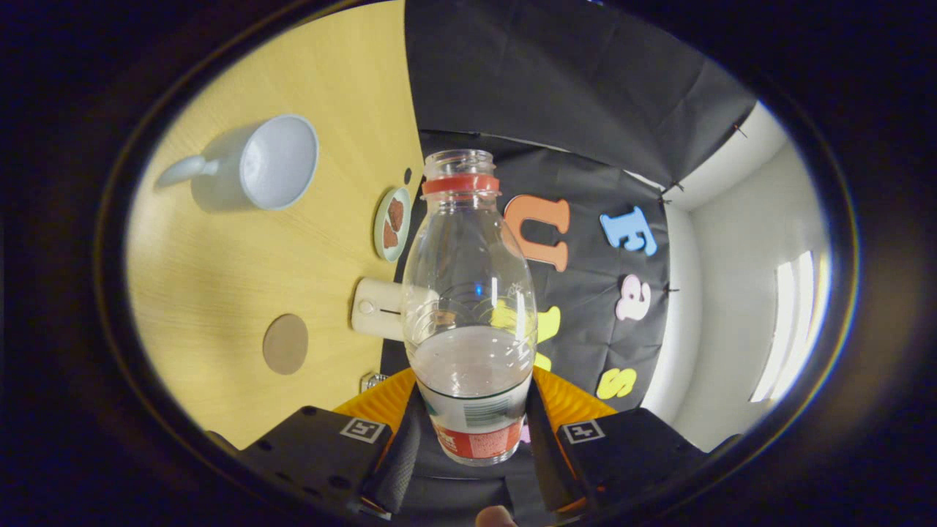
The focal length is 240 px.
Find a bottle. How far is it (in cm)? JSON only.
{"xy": [468, 307], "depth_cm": 9.2}
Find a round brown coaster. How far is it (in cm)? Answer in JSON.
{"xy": [285, 344], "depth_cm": 26.2}
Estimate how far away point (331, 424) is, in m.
0.061
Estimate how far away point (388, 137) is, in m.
0.493
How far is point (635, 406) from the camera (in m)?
0.938
